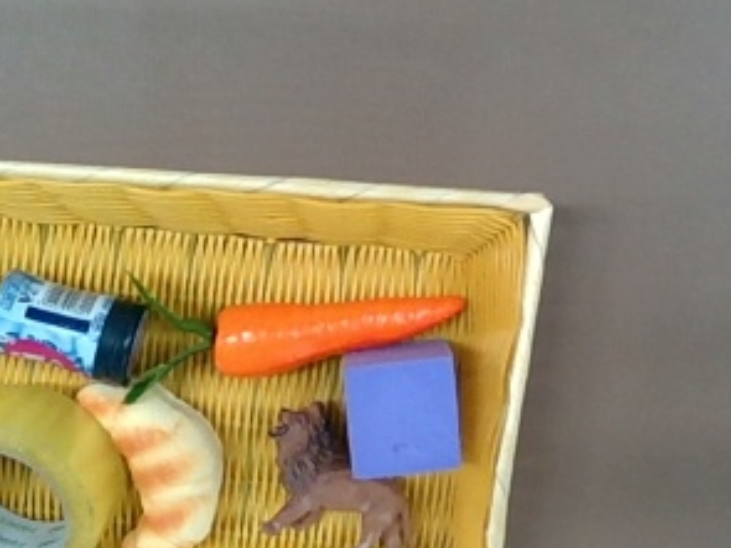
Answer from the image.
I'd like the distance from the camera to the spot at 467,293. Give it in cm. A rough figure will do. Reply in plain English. 55 cm, roughly.
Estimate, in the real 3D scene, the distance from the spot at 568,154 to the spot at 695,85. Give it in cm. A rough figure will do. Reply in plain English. ~8 cm
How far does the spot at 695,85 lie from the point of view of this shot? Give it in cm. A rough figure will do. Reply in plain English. Depth: 54 cm.
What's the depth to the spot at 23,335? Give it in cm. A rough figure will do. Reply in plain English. Estimated at 52 cm.
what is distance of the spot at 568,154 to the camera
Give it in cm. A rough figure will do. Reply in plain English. About 55 cm from the camera.
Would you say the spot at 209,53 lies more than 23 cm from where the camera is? Yep
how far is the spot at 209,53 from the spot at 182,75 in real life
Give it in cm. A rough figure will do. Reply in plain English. Estimated: 2 cm.
